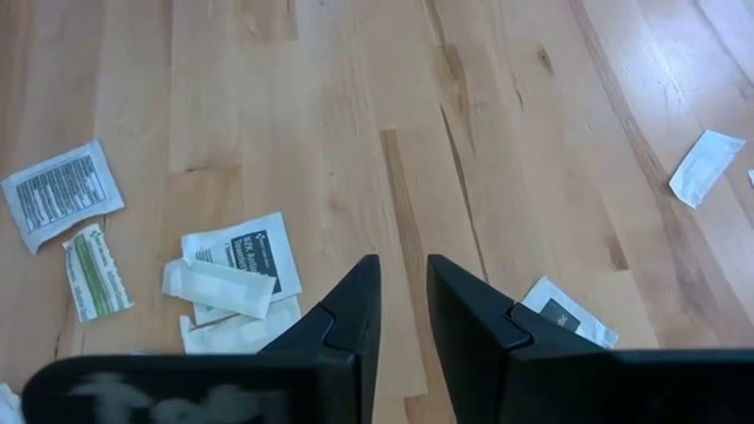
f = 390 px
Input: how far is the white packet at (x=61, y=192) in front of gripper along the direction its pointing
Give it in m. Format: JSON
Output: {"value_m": 0.110}
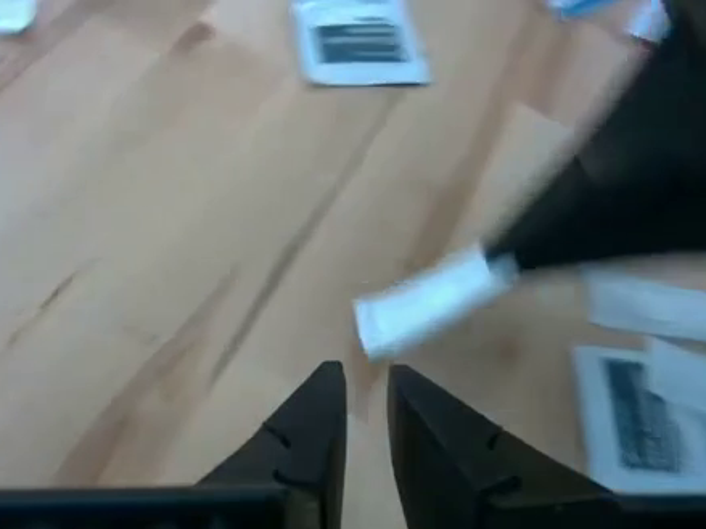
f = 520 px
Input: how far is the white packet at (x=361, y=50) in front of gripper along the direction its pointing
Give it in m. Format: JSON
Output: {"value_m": 0.157}
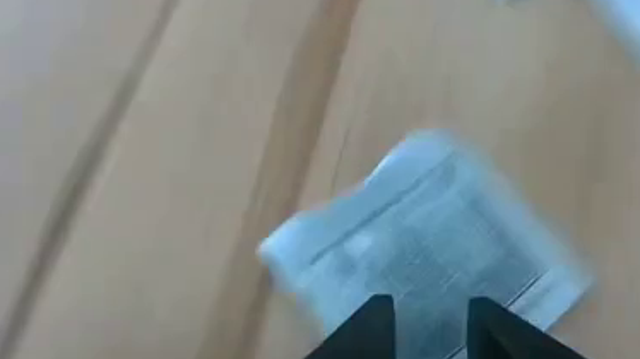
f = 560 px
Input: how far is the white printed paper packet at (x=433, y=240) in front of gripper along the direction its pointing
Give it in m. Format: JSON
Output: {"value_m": 0.023}
